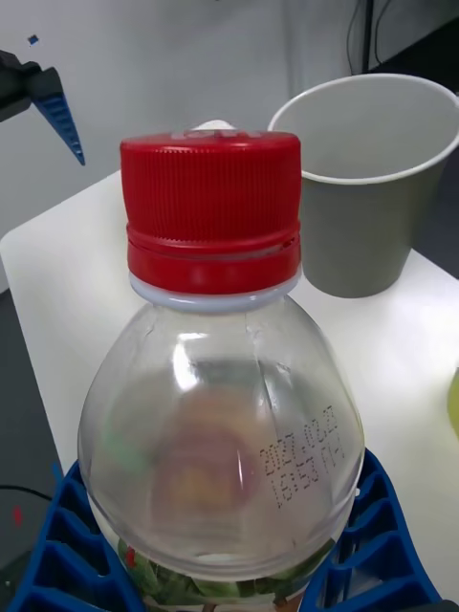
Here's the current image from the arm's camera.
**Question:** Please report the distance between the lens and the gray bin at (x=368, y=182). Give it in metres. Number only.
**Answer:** 0.360

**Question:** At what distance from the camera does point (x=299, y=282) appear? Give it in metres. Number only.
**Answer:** 0.596

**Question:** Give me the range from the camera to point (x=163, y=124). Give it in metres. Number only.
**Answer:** 1.800

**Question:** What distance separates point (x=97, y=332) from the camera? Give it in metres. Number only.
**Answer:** 0.629

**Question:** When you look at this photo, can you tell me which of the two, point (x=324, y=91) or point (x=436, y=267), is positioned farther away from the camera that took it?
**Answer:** point (x=436, y=267)

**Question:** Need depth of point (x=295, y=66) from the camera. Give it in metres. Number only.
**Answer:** 2.004

